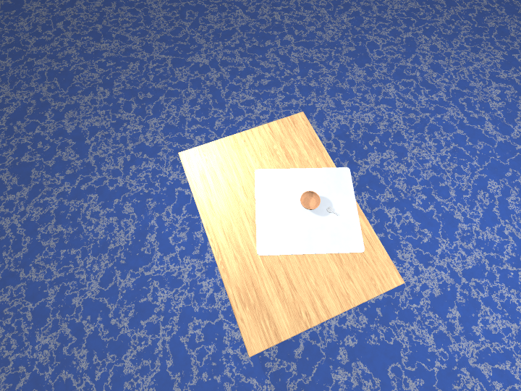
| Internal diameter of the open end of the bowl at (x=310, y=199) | 3.1 inches |
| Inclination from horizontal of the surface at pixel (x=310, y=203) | 1° |
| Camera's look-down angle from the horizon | 67° |
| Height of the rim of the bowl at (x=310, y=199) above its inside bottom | 0.9 inches |
